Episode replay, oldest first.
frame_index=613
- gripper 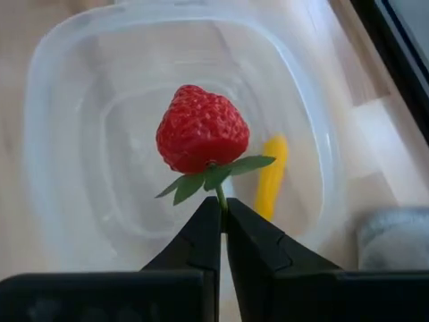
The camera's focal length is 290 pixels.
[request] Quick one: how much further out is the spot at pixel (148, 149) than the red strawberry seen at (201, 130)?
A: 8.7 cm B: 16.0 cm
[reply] A
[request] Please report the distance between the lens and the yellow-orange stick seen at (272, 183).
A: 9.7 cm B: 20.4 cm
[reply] B
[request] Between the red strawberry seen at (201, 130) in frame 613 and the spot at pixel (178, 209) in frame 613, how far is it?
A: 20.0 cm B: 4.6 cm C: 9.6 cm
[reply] C
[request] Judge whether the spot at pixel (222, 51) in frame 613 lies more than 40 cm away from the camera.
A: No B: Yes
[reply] A
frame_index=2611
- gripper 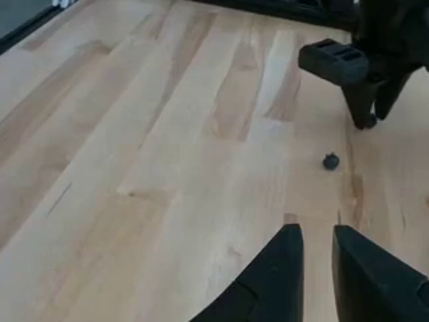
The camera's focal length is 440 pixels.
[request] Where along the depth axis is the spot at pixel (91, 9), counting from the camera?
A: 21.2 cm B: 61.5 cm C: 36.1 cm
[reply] B
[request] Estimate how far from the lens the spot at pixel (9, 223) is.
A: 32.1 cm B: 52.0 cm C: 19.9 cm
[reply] A
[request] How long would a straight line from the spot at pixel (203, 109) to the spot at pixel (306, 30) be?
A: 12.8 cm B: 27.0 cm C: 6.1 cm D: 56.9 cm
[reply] B
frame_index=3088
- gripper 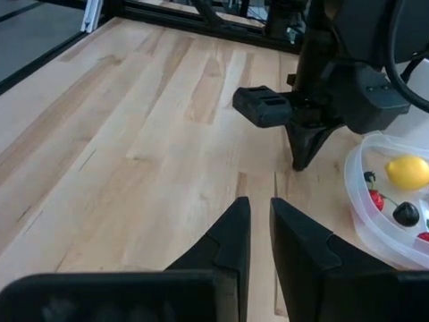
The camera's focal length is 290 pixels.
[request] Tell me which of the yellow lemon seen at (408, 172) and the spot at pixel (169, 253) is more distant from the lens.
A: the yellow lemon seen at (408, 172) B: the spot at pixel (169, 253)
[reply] A
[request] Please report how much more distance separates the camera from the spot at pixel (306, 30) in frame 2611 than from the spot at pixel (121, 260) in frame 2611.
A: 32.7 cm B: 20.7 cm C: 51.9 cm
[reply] A
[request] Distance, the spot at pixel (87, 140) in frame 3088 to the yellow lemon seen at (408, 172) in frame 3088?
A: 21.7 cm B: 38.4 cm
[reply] B
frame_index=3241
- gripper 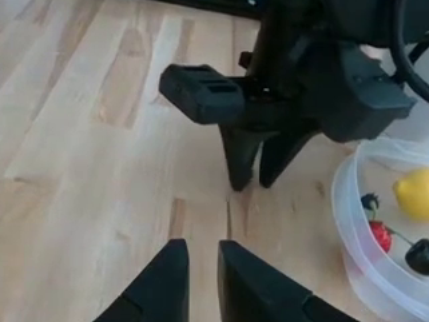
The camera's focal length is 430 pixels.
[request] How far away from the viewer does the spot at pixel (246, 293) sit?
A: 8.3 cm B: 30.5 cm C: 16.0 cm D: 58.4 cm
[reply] A
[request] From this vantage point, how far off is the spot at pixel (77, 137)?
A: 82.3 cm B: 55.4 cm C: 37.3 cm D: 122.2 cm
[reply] C
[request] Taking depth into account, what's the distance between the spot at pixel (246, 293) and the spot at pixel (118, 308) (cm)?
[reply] 2.7 cm
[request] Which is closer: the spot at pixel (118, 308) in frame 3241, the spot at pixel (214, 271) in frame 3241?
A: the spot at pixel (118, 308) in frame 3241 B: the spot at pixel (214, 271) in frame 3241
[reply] A
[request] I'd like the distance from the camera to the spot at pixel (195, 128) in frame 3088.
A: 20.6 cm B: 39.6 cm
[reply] B
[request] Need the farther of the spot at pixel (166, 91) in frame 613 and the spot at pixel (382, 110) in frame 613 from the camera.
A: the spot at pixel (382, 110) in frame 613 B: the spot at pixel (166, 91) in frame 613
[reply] A
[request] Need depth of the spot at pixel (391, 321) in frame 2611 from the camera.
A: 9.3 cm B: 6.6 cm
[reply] B
